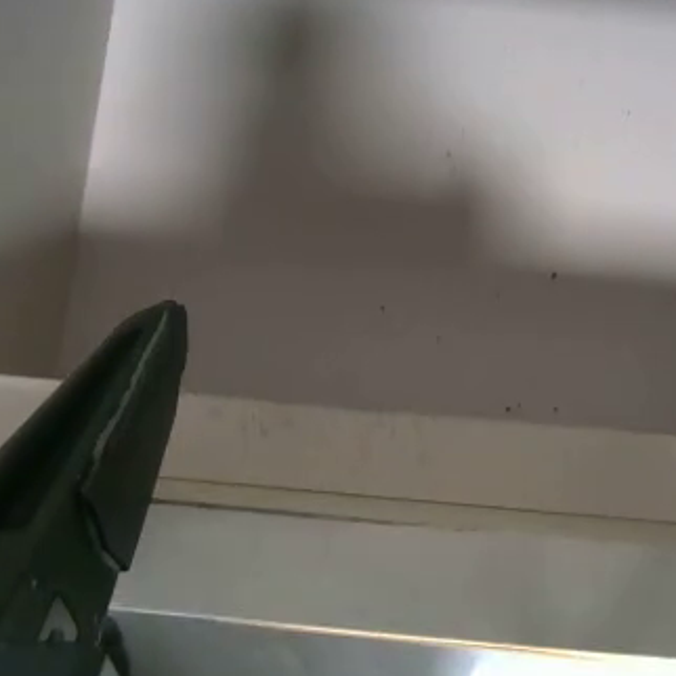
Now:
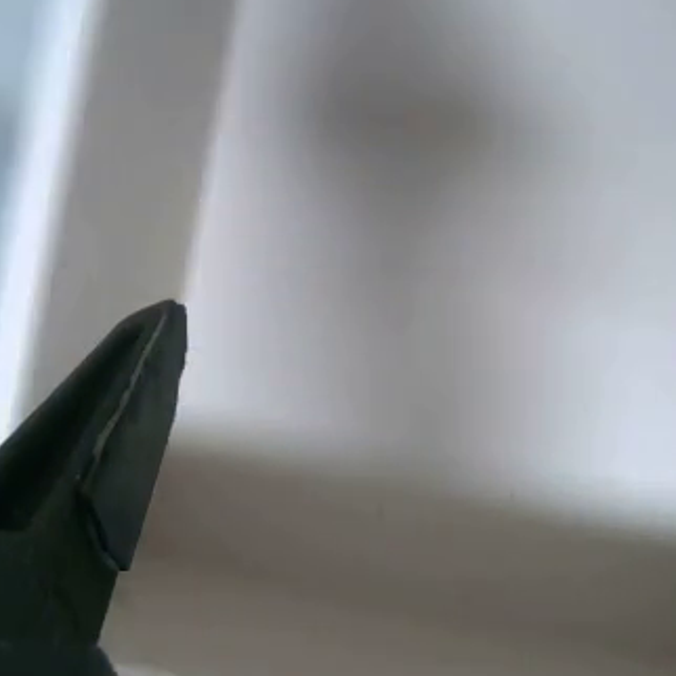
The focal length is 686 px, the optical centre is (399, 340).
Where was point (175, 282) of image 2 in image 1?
hidden
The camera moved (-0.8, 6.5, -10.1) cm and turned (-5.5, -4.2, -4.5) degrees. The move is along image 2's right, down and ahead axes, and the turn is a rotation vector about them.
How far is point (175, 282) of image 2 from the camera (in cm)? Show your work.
Match in image 1: hidden, so can't triangulate
Depth ≈ 37.0 cm
